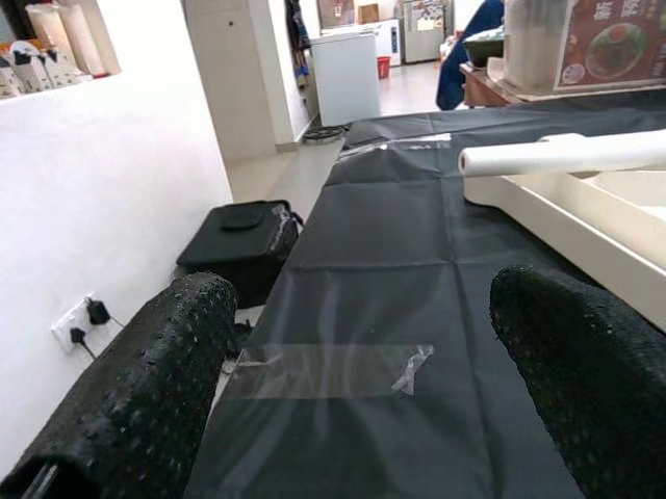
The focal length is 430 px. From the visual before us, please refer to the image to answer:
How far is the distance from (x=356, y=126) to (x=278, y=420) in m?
0.647

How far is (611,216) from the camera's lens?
321mm

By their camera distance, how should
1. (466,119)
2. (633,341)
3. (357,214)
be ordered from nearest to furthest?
(633,341), (357,214), (466,119)

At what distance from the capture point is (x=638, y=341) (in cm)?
6.4

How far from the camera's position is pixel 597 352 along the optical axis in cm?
6.7

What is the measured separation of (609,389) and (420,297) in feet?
0.809

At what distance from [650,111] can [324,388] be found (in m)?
0.672

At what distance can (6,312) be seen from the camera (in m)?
0.858

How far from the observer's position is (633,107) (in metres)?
0.652

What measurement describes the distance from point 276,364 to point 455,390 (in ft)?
0.366

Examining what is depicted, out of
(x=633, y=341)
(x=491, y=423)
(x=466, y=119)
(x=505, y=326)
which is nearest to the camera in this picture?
(x=633, y=341)

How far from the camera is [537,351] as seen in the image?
0.268 ft

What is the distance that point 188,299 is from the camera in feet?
0.269

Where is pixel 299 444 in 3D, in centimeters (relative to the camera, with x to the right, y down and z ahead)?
(-2.0, 10.1, 21.6)

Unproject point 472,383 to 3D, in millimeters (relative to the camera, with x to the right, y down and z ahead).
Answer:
(76, 75, 234)

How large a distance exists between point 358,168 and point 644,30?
61.5 cm

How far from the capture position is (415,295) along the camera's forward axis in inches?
12.27

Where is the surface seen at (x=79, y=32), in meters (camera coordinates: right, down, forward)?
(-0.714, -0.599, 1.151)

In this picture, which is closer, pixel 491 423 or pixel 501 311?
pixel 501 311

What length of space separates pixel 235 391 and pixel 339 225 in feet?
0.721

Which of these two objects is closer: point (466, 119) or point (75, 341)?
point (466, 119)

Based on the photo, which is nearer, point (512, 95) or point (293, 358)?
point (293, 358)

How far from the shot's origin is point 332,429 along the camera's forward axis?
22.1 centimetres
